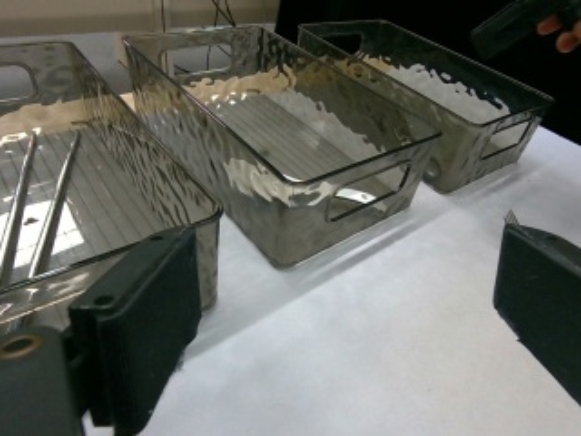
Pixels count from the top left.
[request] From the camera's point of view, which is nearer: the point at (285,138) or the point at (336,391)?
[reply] point at (336,391)
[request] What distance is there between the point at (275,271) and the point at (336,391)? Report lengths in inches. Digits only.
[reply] 3.6
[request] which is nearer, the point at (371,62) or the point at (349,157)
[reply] point at (349,157)
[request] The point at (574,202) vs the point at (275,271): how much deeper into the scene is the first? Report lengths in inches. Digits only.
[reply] 4.6
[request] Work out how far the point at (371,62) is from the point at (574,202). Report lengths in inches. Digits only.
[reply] 12.9
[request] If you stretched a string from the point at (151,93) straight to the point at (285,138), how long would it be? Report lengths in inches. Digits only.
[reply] 5.2
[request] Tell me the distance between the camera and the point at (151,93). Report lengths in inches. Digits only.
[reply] 14.0
